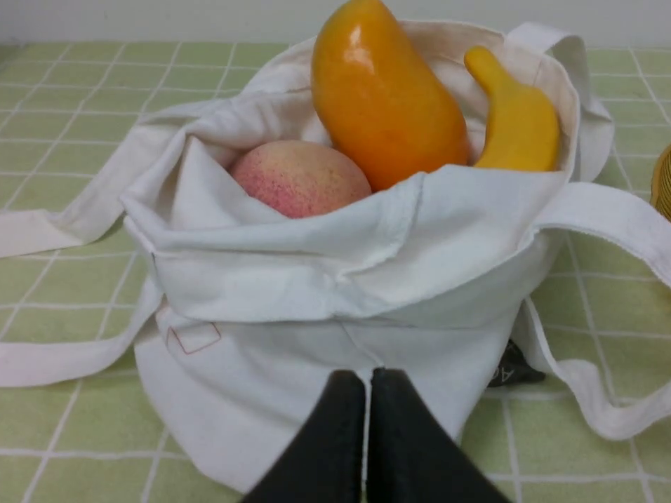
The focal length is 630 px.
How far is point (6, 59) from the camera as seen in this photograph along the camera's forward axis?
55.5 cm

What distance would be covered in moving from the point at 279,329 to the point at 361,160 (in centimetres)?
13.2

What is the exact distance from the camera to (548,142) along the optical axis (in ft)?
0.924

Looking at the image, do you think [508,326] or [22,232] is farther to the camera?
[22,232]

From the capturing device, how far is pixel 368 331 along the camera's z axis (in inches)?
9.14

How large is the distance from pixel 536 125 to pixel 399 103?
6.8cm

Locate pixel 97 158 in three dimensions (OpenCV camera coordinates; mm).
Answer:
(-161, -63, 437)

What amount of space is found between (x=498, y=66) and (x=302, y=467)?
284mm

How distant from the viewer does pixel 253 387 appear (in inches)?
9.17

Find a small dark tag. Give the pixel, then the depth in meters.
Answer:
[512, 367], 0.285 meters

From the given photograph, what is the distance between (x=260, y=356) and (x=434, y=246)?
76mm

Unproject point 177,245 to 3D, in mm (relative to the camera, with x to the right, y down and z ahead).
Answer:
(-55, -2, 222)

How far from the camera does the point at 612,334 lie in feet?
1.010

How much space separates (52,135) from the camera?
0.460m

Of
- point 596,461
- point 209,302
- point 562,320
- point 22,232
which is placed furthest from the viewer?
point 22,232

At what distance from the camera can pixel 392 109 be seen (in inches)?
12.45

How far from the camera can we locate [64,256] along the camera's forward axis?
1.187 feet
